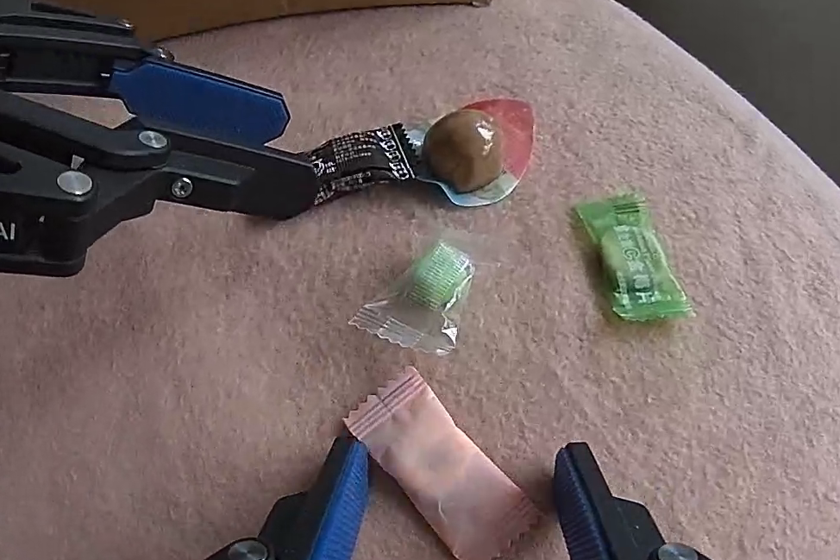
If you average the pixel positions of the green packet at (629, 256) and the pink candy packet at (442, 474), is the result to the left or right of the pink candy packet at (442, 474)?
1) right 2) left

1

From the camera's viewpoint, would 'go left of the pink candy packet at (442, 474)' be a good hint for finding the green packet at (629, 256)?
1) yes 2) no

2

